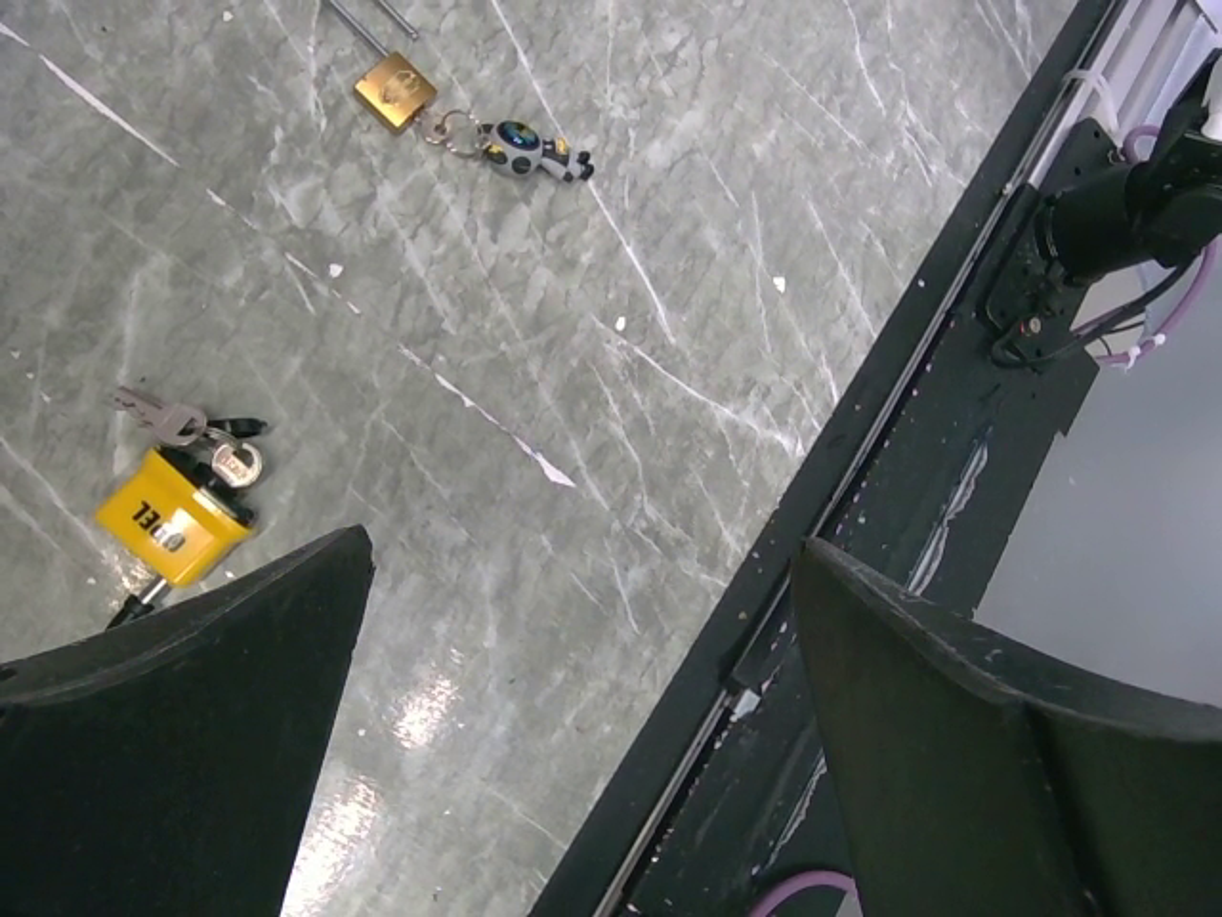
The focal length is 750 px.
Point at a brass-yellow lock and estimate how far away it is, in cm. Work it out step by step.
Pixel: (176, 524)
Opposite edges: (130, 478), (222, 559)
Apparent span = sqrt((222 - 130)^2 + (559 - 478)^2) = 123 px
Physical span ≈ 4.5 cm
Distance = focal length * physical span / apparent span = 750 * 4.5 / 123 = 27.4 cm
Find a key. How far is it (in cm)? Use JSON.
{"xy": [176, 425], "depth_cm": 29.2}
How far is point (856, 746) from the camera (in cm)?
11.0
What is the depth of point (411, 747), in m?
0.34
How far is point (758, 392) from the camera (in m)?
0.42
